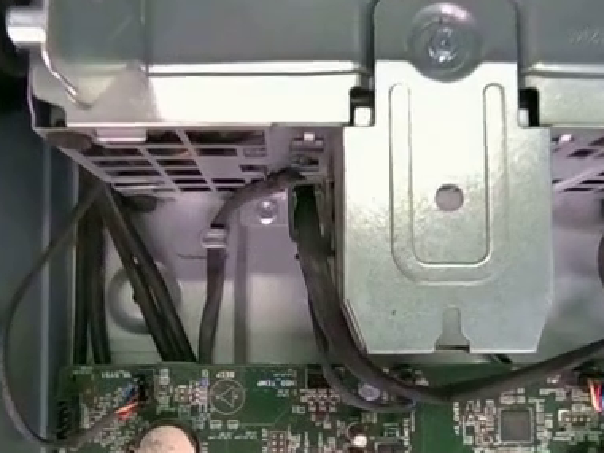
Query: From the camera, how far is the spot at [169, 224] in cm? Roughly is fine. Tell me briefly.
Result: About 24 centimeters from the camera.
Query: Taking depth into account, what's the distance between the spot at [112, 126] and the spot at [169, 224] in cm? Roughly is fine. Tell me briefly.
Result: roughly 10 centimeters
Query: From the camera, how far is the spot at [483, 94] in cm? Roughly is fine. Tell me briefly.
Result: 15 centimeters or so.
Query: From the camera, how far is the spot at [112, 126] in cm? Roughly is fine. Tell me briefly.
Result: About 15 centimeters.
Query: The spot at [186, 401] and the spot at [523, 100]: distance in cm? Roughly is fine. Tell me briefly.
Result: The distance is about 15 centimeters.
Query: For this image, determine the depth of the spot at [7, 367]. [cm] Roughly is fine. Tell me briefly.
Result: Depth: 18 centimeters.
